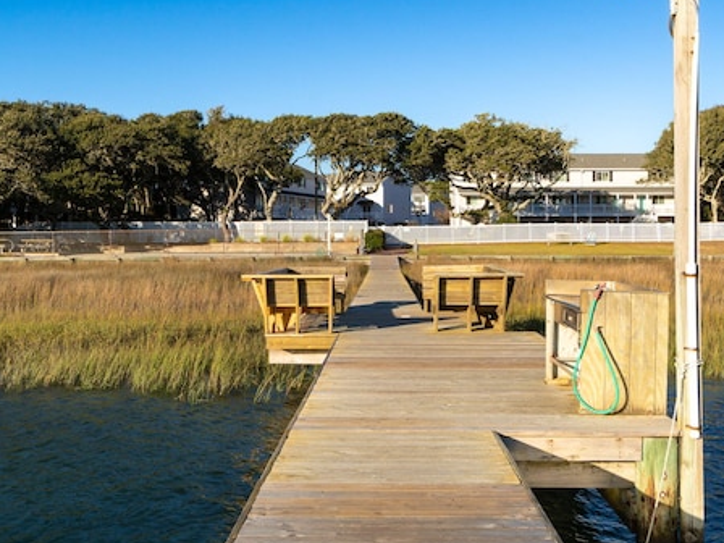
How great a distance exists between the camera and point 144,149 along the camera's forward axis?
51892 mm

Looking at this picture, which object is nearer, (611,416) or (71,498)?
(611,416)

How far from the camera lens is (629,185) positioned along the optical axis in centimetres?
6945

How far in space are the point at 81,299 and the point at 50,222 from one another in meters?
38.7

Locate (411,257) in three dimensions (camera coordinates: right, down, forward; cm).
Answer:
(260, -73, 3790)

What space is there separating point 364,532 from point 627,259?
33897 mm

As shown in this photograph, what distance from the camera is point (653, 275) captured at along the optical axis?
895 inches

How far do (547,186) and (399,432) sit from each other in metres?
61.8

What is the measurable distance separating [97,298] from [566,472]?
1444 cm

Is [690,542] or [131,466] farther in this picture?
[131,466]

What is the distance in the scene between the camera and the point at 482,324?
11.8 m

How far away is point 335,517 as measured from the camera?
4205mm

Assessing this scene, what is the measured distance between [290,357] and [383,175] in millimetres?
46675

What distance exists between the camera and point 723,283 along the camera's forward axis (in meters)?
20.8

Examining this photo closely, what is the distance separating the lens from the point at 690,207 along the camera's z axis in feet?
18.6

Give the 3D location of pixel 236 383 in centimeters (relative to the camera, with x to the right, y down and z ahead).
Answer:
(-198, 177, 1157)

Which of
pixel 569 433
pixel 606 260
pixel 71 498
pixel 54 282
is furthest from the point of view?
pixel 606 260

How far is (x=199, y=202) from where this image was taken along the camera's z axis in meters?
62.1

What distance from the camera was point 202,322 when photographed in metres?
15.6

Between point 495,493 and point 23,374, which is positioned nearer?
point 495,493

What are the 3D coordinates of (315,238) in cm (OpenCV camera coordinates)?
(-312, -227, 4931)

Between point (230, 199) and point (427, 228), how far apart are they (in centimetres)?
1591

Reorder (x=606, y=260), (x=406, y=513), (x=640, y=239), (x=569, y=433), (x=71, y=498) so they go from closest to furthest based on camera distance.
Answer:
1. (x=406, y=513)
2. (x=569, y=433)
3. (x=71, y=498)
4. (x=606, y=260)
5. (x=640, y=239)
